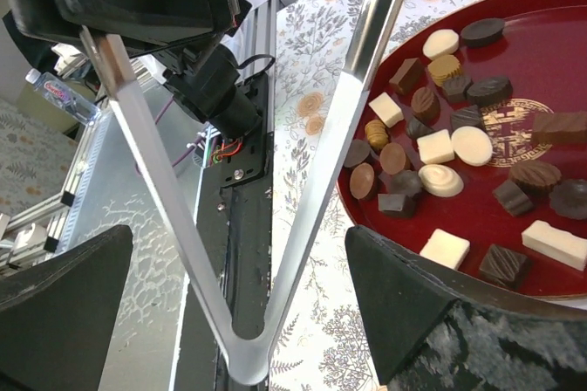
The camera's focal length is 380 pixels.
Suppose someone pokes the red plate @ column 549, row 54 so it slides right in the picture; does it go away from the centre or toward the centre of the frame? away from the centre
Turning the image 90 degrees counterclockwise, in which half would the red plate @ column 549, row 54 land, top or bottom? top
